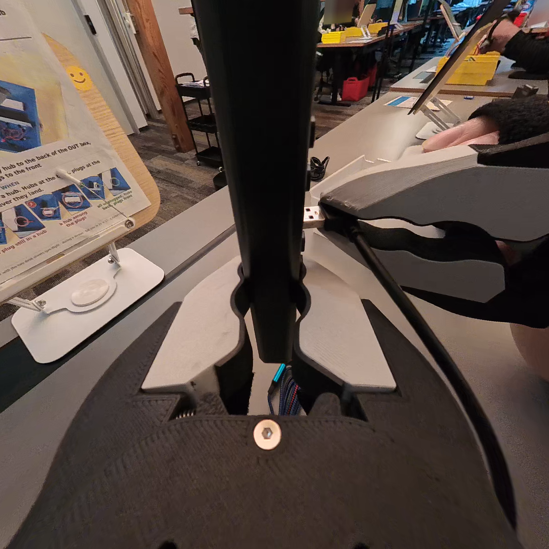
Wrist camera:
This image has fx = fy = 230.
> Give me the depth of the spot at pixel <166, 57>. Answer in centimetres.
224.0 cm
> What is the distance between the camera and the spot at pixel <416, 379>? Answer in centimetres.
6.5 cm
> At what distance from the camera does the spot at pixel <157, 13> appear? Answer in centimetres.
341.4 cm
> how far between the spot at pixel <157, 13> and the spot at pixel <126, 94>
Answer in centimetres.
147.5 cm
> Depth check: which is nearer the camera, the spot at pixel <126, 94> or the spot at pixel <278, 317>?
the spot at pixel <278, 317>
> Camera-to-spot at pixel <31, 42> range? Answer in centimetres.
25.1 cm
> What depth would a depth sensor at the camera report for the spot at pixel <439, 250>? Answer in centimetres.
10.8 cm
